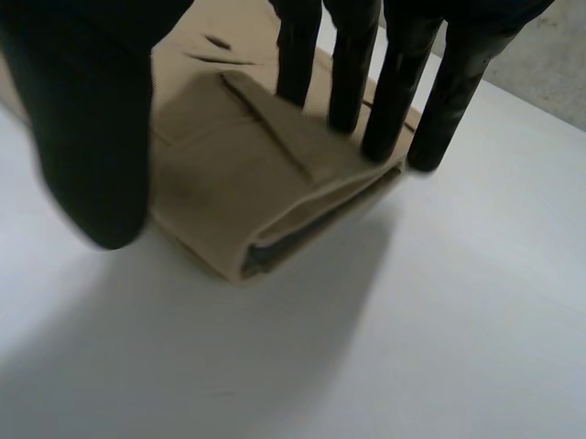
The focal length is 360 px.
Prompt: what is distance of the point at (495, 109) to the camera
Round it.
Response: 54 cm

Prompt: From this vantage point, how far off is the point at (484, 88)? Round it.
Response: 58 cm

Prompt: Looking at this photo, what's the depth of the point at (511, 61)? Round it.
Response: 59 cm

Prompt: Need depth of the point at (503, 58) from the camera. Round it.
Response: 60 cm

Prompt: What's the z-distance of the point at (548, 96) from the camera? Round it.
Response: 60 cm

